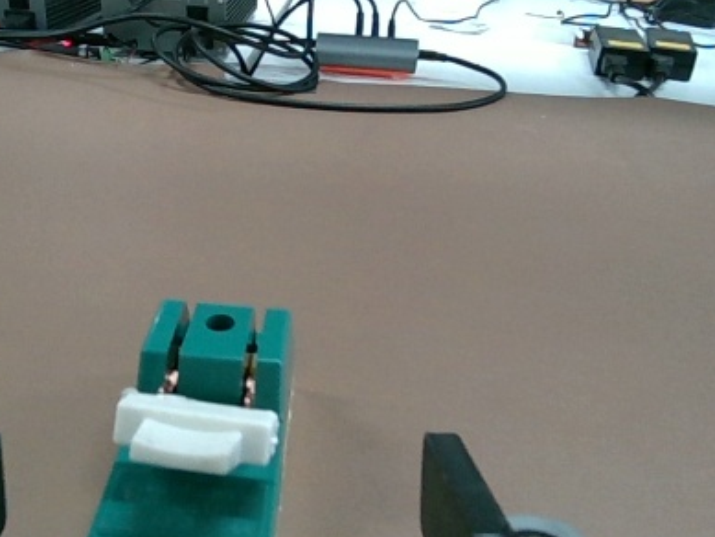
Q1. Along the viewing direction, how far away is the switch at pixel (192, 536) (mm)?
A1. roughly 167 mm

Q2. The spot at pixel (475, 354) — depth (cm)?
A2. roughly 29.2 cm

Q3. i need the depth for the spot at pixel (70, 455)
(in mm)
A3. roughly 223 mm

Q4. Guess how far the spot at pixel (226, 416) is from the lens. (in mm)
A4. roughly 169 mm

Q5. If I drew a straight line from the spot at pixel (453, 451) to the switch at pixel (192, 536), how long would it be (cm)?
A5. roughly 6.7 cm

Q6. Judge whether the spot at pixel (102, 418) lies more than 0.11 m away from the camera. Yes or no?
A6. yes

